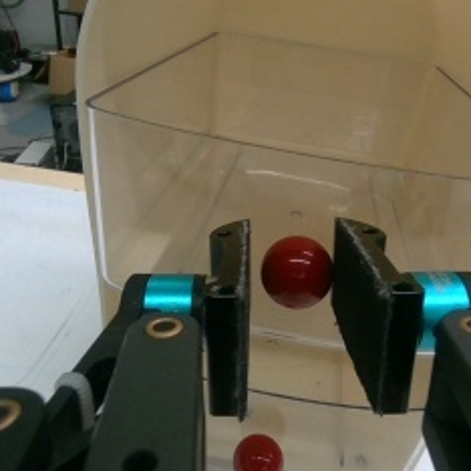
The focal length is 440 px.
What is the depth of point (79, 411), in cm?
6.3
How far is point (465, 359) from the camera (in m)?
0.061
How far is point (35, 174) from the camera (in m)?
0.422
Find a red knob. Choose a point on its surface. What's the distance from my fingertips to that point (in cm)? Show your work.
Where the fingertips would meet: at (281, 266), depth ~ 11.2 cm
Red knob: at (296, 272), depth ~ 10.8 cm
Ahead = object depth - fingertip depth = 10.8 - 11.2 = -0.4 cm
Right of the fingertips ~ 0.3 cm
Down from the fingertips ~ 0.1 cm
Straight-line distance = sqrt(ahead**2 + right**2 + down**2) = sqrt((-0.4)**2 + 0.3**2 + 0.1**2) = 0.5 cm
